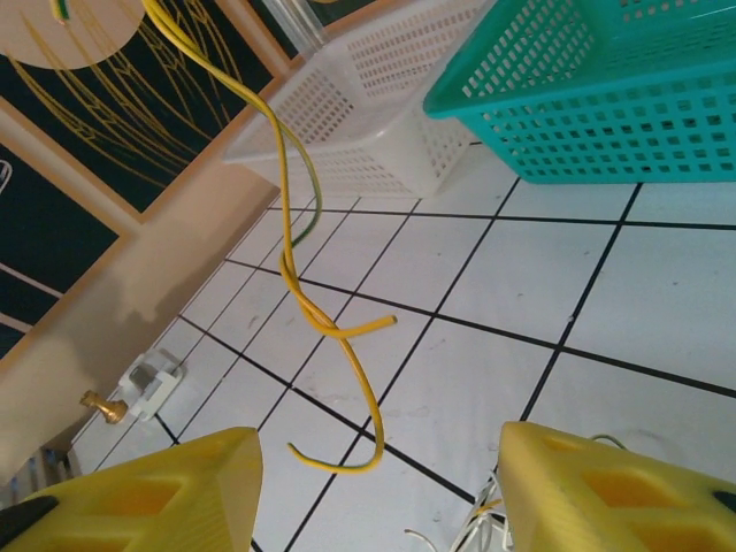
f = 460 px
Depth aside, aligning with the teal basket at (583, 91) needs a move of 11 cm right and 6 cm up.
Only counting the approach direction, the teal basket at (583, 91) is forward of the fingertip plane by 19 cm.
